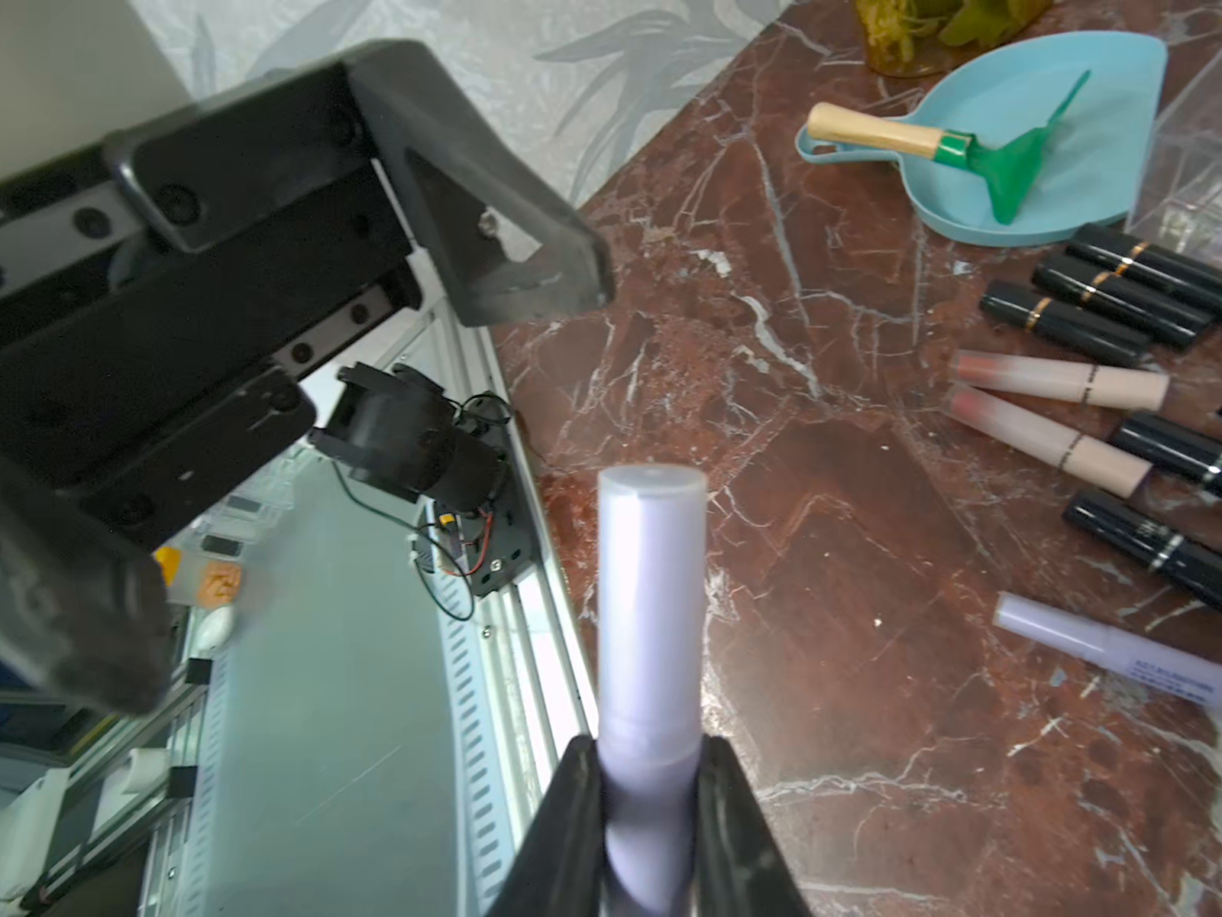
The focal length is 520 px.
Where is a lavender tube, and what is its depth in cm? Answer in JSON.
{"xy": [654, 498], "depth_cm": 7.2}
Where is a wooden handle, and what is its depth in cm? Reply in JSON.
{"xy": [837, 125], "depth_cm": 35.9}
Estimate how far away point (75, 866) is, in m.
0.59
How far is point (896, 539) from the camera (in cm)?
29.5
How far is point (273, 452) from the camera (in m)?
0.14
